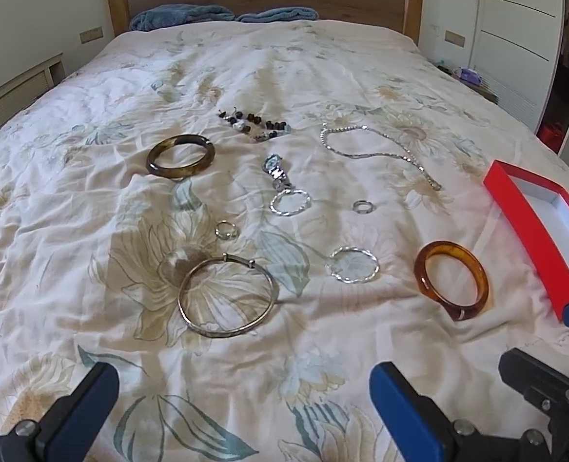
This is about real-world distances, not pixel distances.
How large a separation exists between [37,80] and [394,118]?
1.97m

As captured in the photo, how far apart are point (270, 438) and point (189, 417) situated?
46mm

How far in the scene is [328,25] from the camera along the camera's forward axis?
45.70 inches

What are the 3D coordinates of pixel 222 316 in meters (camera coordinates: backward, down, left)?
(-0.192, 0.057, 0.041)

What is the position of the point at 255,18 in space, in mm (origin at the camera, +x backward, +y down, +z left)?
(-1169, -1027, 94)

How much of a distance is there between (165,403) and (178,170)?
22.6 cm

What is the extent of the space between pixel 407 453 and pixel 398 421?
1.2 cm

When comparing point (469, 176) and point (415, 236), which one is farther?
point (469, 176)

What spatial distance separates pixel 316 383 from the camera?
159 millimetres

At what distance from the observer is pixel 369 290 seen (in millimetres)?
209

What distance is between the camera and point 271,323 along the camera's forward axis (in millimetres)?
190

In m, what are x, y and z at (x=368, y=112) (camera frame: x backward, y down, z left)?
(-0.459, -0.199, -0.143)

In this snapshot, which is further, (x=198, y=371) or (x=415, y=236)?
(x=415, y=236)

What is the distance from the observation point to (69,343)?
5.48 inches

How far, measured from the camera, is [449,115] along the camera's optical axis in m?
0.52

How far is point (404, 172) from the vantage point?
0.33 metres

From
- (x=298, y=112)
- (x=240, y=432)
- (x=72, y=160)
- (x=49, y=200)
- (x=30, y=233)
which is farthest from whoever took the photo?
(x=298, y=112)

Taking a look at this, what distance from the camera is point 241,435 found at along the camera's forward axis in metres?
0.13

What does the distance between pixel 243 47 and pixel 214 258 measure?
2.915 ft

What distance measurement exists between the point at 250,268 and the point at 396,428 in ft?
0.53

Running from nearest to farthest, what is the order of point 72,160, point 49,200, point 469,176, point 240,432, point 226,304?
point 240,432
point 226,304
point 49,200
point 72,160
point 469,176

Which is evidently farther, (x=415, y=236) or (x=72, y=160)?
(x=72, y=160)

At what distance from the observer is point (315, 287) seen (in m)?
0.21
